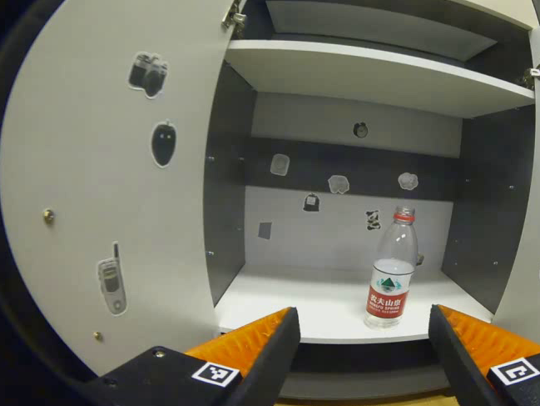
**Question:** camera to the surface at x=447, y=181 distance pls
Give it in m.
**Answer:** The surface at x=447, y=181 has a depth from the camera of 0.515 m.

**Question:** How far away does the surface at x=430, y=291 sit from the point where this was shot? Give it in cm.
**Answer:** Along the camera's viewing axis, the surface at x=430, y=291 is 45.8 cm out.

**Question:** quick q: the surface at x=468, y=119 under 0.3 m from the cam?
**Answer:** Nope

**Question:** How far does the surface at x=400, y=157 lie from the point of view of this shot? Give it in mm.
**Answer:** The surface at x=400, y=157 appears at a camera distance of 528 mm.

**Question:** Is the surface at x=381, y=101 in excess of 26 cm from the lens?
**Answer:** Yep

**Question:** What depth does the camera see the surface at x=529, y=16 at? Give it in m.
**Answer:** In this image, the depth of the surface at x=529, y=16 is roughly 0.164 m.

